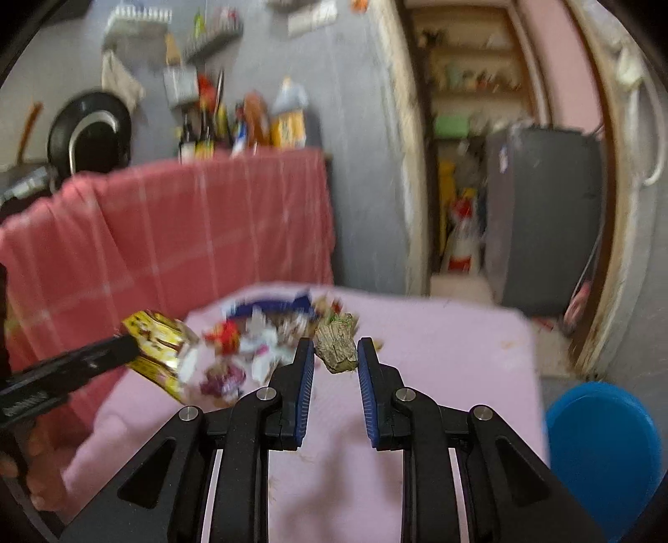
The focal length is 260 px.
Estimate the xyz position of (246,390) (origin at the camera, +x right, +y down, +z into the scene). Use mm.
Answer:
(-79, 105, 216)

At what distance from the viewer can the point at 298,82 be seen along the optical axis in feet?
2.049

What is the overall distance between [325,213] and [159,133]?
683 millimetres

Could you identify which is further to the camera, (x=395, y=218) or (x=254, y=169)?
(x=395, y=218)

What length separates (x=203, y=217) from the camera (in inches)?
14.20

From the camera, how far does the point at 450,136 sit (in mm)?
1368

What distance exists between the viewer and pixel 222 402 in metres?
0.204

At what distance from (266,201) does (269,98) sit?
50.0cm

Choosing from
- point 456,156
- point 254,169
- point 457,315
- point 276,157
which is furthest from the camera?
point 456,156

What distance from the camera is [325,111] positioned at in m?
0.639

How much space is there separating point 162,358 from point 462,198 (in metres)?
1.627

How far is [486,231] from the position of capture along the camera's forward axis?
1.281m

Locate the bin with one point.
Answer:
(601, 451)

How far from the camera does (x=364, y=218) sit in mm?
736

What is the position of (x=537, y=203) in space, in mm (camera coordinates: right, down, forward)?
(818, -298, 740)

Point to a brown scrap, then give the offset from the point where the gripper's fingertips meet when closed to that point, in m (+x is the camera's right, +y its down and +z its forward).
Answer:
[337, 348], offset (0.002, -0.002, -0.004)

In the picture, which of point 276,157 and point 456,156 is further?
point 456,156

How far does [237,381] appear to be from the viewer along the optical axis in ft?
0.748

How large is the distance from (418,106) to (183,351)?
0.770 m
